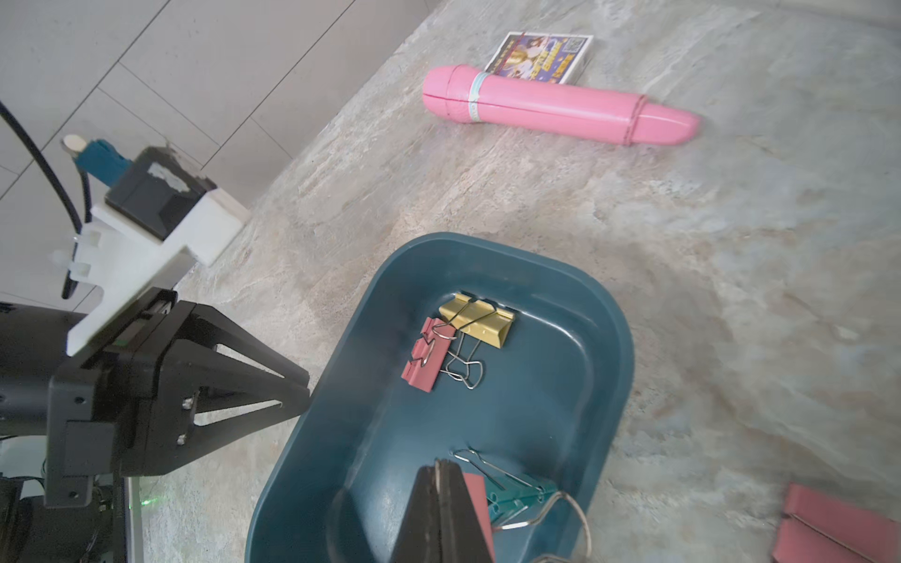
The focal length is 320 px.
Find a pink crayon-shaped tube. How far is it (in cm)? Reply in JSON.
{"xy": [464, 95], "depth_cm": 29.0}
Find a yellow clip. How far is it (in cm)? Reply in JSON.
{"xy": [467, 313], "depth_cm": 23.4}
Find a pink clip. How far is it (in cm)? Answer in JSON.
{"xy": [430, 348], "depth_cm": 24.1}
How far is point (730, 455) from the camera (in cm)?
16.6
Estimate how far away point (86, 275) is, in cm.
14.7
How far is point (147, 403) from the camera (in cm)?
15.3
